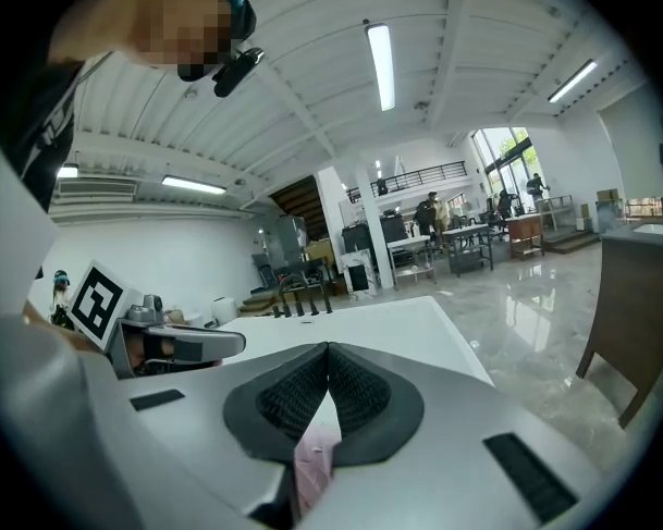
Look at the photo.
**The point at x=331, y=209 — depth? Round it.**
It's roughly 3.7 m from the lens.

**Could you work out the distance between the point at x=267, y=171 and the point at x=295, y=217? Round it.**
They're about 1.2 m apart.

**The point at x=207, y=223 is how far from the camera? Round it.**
It's roughly 3.5 m from the lens.

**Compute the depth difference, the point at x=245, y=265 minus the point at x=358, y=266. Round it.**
That's about 1.8 m.

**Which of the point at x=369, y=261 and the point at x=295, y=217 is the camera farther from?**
the point at x=295, y=217

